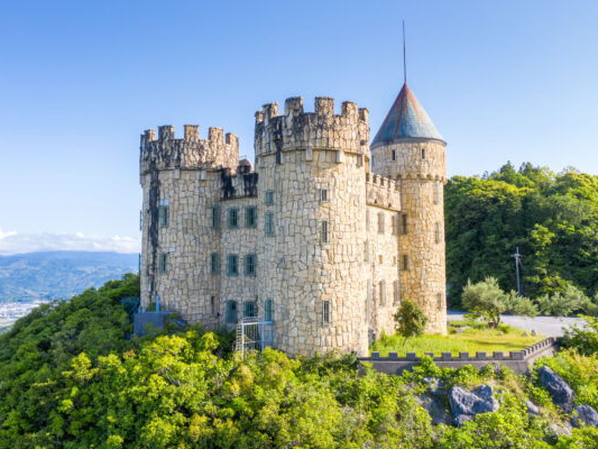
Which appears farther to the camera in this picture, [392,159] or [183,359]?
[392,159]

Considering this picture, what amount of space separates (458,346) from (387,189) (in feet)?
33.9

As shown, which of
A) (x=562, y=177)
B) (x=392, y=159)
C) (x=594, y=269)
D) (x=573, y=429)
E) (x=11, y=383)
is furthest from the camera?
(x=562, y=177)

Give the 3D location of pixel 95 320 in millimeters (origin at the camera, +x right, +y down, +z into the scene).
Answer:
(-12698, 5992, 28671)

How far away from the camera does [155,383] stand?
19.6m

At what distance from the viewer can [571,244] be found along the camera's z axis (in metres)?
51.1

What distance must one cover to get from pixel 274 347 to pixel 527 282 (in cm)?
3701

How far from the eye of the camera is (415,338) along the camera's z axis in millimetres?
28367

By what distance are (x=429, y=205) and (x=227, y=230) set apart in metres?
13.9

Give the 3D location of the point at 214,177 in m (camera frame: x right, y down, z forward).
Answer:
(-5.12, -2.83, 28.05)

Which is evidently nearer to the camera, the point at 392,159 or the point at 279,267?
the point at 279,267

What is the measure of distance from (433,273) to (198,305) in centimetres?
1571

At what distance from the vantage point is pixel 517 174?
223 feet

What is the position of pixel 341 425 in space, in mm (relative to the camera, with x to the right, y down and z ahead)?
(1661, 7875, 18211)

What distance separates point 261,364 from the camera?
20962 mm

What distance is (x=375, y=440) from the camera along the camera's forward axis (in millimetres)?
18594

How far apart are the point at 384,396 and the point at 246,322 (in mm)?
7342

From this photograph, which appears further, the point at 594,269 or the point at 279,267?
the point at 594,269

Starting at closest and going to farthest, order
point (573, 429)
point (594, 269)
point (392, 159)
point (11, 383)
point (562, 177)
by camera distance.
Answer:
point (573, 429) → point (11, 383) → point (392, 159) → point (594, 269) → point (562, 177)

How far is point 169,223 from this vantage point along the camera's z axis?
1082 inches

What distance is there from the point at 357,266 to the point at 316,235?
2.72 meters

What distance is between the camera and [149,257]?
1100 inches

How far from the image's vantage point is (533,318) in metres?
38.2
